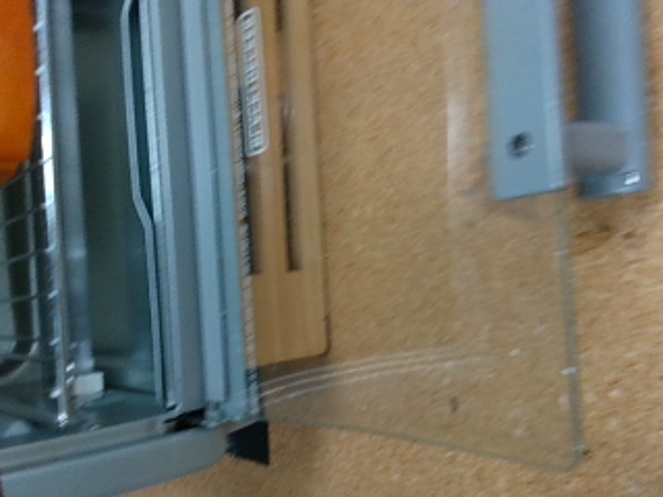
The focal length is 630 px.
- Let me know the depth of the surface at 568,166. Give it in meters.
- Roughly 0.173 meters.
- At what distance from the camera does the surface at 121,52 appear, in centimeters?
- Its depth is about 29.9 centimeters.
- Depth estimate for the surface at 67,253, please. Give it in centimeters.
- Depth: 36.4 centimeters.
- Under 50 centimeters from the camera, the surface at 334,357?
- Yes.
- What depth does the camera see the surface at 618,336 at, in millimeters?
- About 218 millimeters from the camera.
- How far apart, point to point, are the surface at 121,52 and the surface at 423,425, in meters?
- About 0.222 meters apart.
